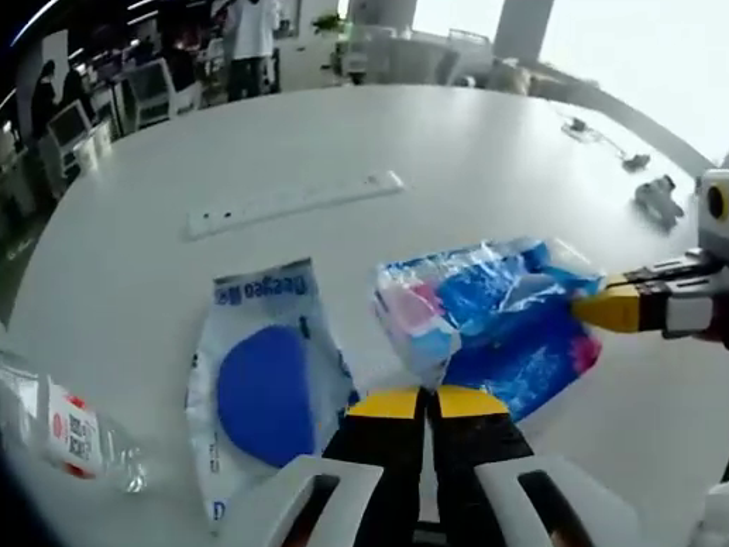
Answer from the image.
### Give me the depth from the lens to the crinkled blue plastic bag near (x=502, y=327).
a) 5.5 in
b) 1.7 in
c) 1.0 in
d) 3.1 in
a

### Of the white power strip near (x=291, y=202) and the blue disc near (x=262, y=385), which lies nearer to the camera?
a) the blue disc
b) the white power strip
a

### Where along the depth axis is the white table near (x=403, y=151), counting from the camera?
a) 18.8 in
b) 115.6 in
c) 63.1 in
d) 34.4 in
a

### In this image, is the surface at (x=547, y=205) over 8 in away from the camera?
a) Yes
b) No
a

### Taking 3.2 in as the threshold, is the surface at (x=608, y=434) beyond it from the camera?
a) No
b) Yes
b

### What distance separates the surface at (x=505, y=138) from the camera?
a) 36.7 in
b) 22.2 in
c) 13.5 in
b

